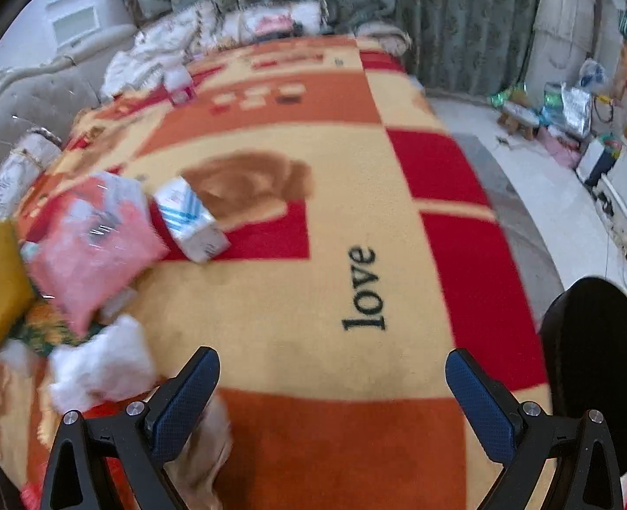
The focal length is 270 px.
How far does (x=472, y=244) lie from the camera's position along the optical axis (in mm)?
165

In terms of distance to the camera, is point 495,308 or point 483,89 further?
point 483,89

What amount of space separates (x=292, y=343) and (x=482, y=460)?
123 mm

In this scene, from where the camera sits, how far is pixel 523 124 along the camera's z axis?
113.7 centimetres

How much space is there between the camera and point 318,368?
0.129 m

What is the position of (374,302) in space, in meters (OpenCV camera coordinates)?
(0.034, 0.027, 0.148)

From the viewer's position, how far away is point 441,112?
4.443 ft

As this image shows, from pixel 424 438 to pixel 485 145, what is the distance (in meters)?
1.469

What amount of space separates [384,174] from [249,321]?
158 mm

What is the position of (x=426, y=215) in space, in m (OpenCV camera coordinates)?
(0.081, -0.030, 0.183)

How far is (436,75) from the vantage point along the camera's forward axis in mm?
1530

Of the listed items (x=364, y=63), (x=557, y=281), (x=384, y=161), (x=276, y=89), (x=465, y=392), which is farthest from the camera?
(x=557, y=281)

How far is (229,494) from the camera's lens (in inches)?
3.53

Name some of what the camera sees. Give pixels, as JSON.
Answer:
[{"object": "pink plastic packet", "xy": [93, 248]}, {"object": "round black bin", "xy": [601, 357]}]

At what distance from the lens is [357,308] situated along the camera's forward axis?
0.146m

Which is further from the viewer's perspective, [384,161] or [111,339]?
[384,161]

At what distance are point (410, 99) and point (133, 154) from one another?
1.312ft

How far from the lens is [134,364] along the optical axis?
114mm
